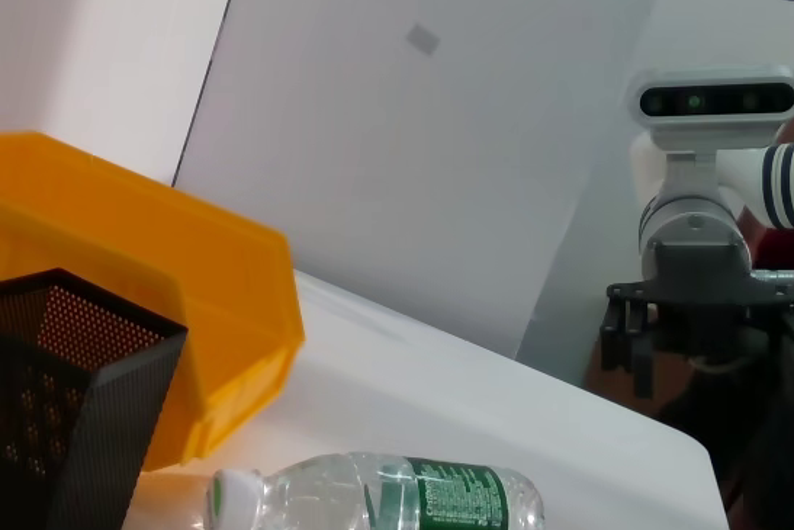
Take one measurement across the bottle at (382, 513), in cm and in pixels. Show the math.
Physical size ~ 17.8 cm
Edge pixels: (205, 513), (542, 513)
Apparent size = 542 - 205 = 337 px
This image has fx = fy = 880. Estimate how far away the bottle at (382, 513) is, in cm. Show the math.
Depth = focal length * physical size / apparent size = 880 * 17.8 / 337 = 46.5 cm
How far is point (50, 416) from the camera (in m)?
0.335
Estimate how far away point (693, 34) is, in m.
2.601
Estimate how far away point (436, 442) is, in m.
0.635
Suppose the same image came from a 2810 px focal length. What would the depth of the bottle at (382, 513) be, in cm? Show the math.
Depth = focal length * physical size / apparent size = 2810 * 17.8 / 337 = 148.4 cm
